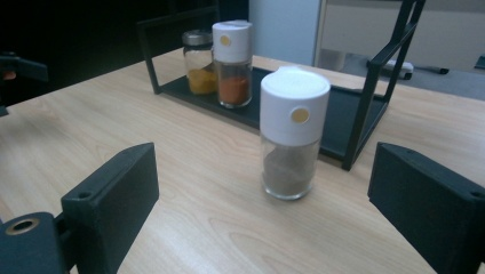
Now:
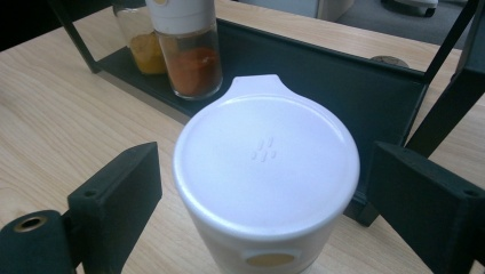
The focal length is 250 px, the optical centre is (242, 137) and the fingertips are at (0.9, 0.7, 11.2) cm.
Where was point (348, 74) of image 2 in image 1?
[338, 97]
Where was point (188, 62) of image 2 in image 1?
[232, 81]
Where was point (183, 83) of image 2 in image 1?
[227, 95]
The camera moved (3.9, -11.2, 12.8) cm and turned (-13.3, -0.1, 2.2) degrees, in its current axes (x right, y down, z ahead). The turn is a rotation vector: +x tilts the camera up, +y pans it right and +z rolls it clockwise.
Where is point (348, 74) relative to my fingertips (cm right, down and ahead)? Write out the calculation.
Same point in image 1: (338, 97)
Lens distortion: small
With the camera's turn undone = (338, 97) rotated by (13.3, 0.1, -2.2) degrees = (342, 30)
Disparity in y = 30 - 74 = -44 px
Pixels from centre = 30 - 137 = -107 px
Depth = (focal length * move down - pixels from centre * move ahead) / disparity = (250 * (-11.2) - (-107) * 12.8) / (-44) = (-2800 - (-1369.6)) / (-44) = -1430.4 / (-44) = 32.5 cm
Right of the camera = (x - centre x) * depth / focal length = (348 - 242) * 32.5 / 250 = 13.8 cm
Down from the camera = (y - centre y) * depth / focal length = (74 - 137) * 32.5 / 250 = -8.2 cm
From the fingertips = (right, down, depth) - fingertips = (13.8, -8.2, 32.5) - (0.9, 0.7, 11.2) = (12.9, -8.9, 21.3) cm
Would closing now pinch that exact spot? no
